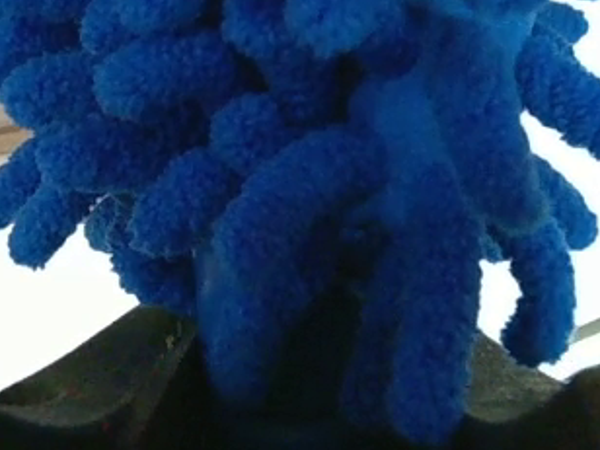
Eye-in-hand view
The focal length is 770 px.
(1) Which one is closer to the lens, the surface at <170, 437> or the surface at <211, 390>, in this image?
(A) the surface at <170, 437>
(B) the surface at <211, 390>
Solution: (A) the surface at <170, 437>
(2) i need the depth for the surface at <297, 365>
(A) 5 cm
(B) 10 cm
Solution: (B) 10 cm
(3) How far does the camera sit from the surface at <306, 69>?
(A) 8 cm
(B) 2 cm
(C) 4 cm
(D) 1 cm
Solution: (A) 8 cm
